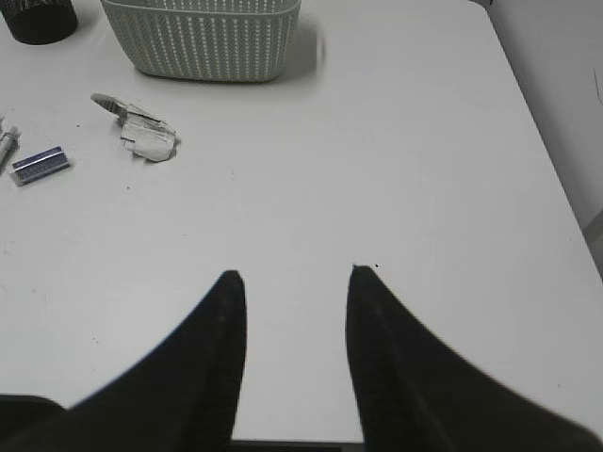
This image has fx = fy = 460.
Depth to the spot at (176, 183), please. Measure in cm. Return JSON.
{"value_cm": 42.1}
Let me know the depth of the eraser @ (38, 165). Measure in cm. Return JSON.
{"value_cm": 41.2}
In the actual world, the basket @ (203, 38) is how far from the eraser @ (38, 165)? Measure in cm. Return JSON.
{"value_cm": 19.3}
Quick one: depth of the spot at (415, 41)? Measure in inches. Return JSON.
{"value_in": 22.7}
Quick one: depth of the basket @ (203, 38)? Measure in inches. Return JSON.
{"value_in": 18.0}
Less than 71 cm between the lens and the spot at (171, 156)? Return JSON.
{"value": true}
